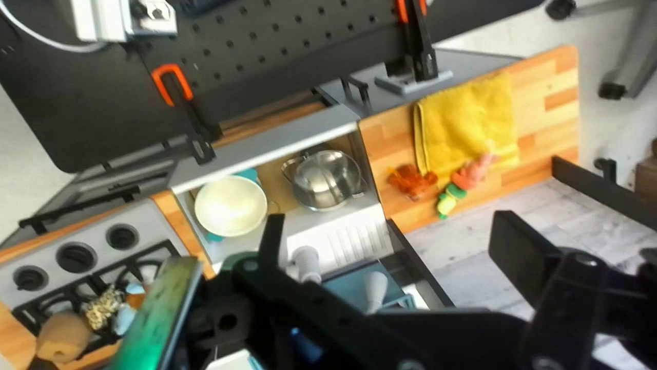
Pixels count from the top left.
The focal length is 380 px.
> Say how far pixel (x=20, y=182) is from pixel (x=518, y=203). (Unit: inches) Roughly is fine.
52 in
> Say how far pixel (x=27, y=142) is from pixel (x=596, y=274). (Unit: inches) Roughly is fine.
53 in
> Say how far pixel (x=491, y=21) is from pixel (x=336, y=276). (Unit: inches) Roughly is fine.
19 in
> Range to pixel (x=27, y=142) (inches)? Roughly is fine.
42 in
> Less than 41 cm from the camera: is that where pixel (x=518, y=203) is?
no
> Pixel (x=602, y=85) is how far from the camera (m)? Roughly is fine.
1.40 m
